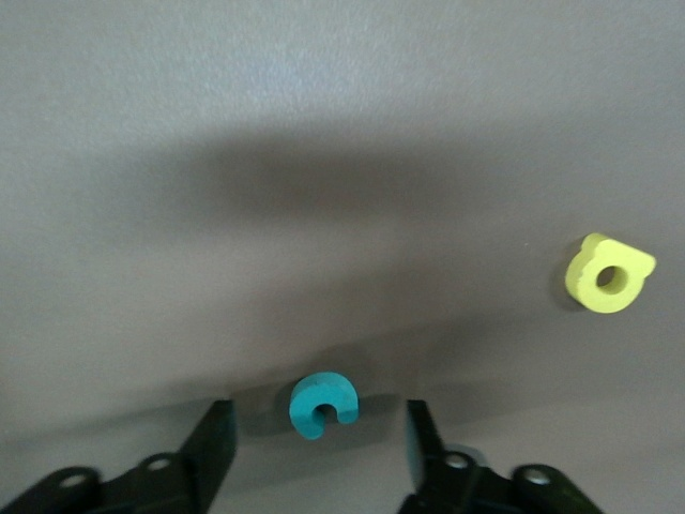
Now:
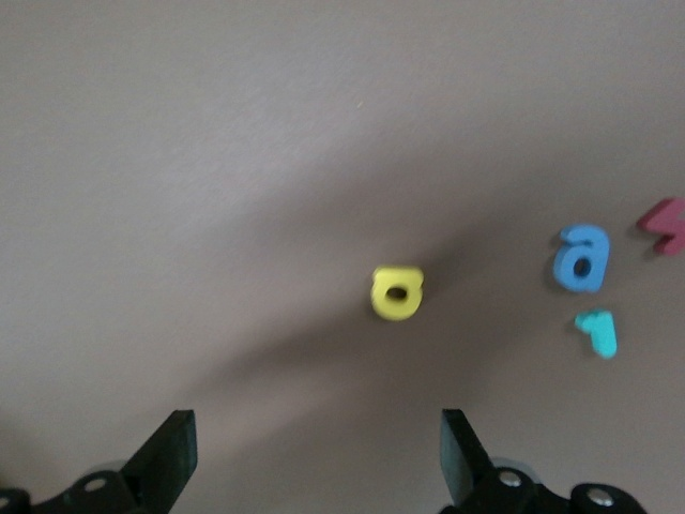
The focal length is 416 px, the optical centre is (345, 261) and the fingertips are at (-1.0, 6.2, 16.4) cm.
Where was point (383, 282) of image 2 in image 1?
[603, 255]
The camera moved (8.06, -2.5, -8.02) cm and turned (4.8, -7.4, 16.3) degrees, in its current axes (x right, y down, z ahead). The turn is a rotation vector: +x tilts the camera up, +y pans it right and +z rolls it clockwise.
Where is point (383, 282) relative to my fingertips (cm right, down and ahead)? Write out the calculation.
In image 1: (603, 255)
Lens distortion: small
Corrected for the turn = (603, 255) rotated by (-4.8, 7.4, -16.3) degrees = (673, 204)
Disparity in x = 673 - 383 = 290 px
Pixels from centre = 673 - 345 = 328 px
Depth = (focal length * move right - pixels from centre * move ahead) / disparity = (416 * 8.06 - 328 * (-8.02)) / 290 = (3352.96 - (-2630.56)) / 290 = 5983.52 / 290 = 20.6 cm
Right of the camera = (x - centre x) * depth / focal length = (383 - 345) * 20.6 / 416 = 1.9 cm
Down from the camera = (y - centre y) * depth / focal length = (282 - 261) * 20.6 / 416 = 1.0 cm
From the fingertips = (right, down, depth) - fingertips = (1.9, 1.0, 20.6) - (-1.0, 6.2, 16.4) = (2.9, -5.2, 4.2) cm
Is that point where the fingertips would close? no
